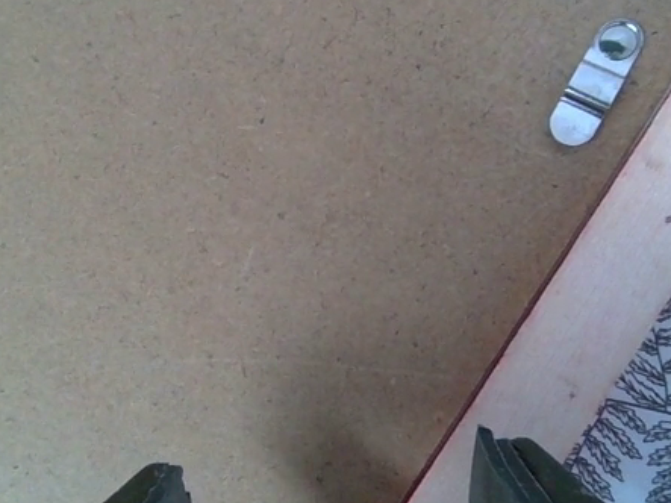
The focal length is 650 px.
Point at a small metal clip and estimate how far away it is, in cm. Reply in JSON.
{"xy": [609, 58], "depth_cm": 10.9}
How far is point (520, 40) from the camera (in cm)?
11.4
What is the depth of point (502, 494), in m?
0.082
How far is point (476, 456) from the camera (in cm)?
9.4
